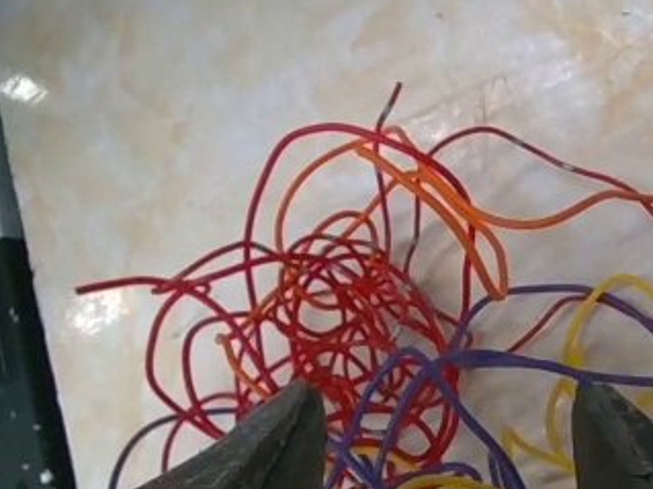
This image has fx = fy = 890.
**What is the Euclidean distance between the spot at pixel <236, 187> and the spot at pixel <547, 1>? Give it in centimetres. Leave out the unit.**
10.6

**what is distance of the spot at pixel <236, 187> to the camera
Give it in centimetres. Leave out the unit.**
27.4

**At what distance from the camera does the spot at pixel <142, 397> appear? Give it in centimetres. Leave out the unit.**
28.3

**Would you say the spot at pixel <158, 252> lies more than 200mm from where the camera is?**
yes

